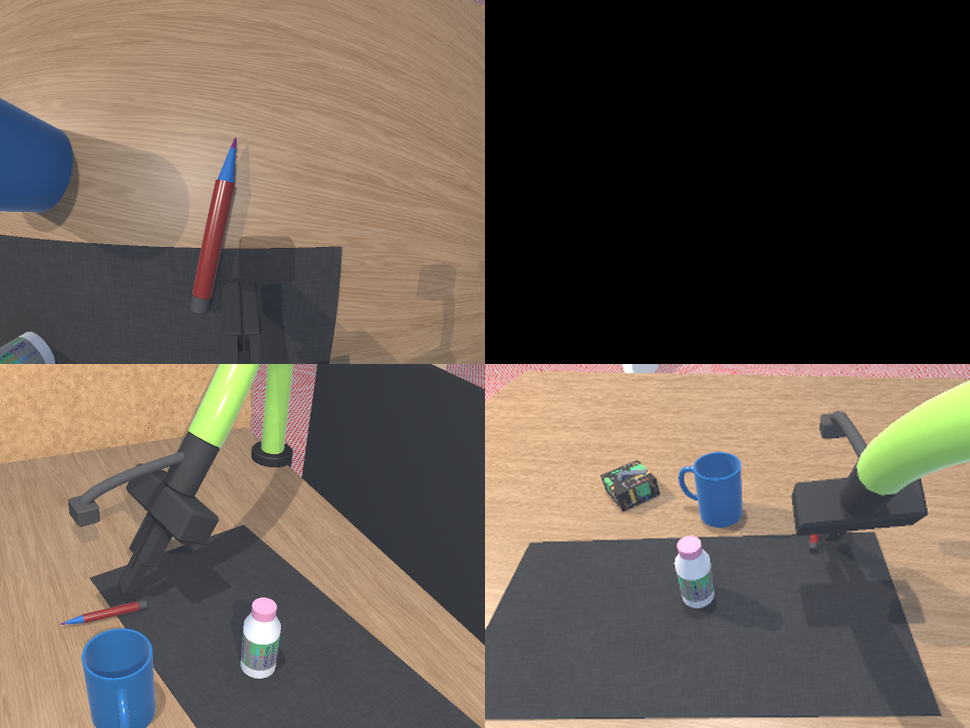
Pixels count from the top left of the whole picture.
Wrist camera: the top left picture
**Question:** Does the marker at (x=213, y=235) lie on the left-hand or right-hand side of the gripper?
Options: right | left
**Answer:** left

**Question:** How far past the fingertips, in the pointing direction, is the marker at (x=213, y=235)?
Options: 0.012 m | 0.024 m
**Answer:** 0.024 m

